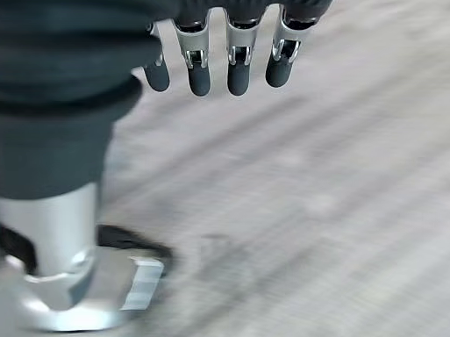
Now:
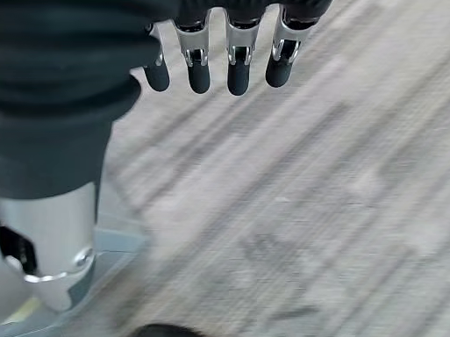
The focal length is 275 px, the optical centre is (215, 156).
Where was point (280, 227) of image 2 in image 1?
[221, 176]
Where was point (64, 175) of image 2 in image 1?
on the gripper
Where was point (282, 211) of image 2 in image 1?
[226, 164]
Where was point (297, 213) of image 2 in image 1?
[237, 168]
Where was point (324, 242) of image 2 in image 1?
[250, 194]
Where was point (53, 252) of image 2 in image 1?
on the gripper
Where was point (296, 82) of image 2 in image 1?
hidden
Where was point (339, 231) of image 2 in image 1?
[263, 188]
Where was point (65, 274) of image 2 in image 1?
on the gripper
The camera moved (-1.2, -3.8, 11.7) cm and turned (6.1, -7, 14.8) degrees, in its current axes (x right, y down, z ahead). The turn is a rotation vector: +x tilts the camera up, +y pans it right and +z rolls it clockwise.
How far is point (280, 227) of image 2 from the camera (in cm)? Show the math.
In image 1: (221, 176)
Lens distortion: small
Without the rotation = (221, 176) rotated by (-6.1, 7, -14.8) degrees = (264, 199)
Disparity in y = 199 - 227 = -28 px
Pixels from centre = 199 - 156 = 43 px
Depth = (focal length * move down - pixels from centre * move ahead) / disparity = (275 * (-3.8) - 43 * 11.7) / (-28) = (-1045 - 503.1) / (-28) = -1548.1 / (-28) = 55.3 cm
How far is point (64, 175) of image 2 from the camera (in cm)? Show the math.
In image 1: it moves with the camera, so can't triangulate
Estimated depth ≈ 6.4 cm
